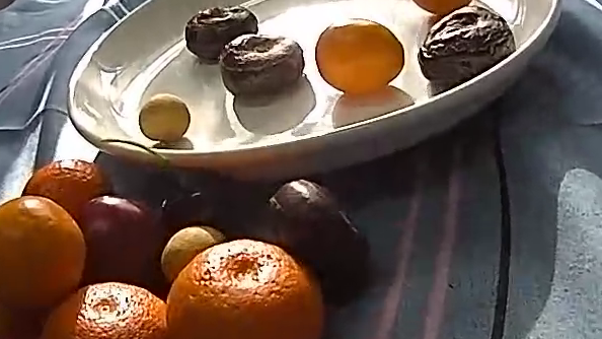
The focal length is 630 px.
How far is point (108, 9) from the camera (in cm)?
45.0
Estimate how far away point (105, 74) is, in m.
0.337
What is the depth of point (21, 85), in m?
0.431
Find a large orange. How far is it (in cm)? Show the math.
Position in the image: (244, 319)
Opposite edges: (166, 317), (326, 317)
Size in pixels = 326 - 166 = 160 px
Physical size ≈ 4.5 cm
Distance from the camera = focal length * physical size / size in pixels = 630 * 4.5 / 160 = 17.7 cm
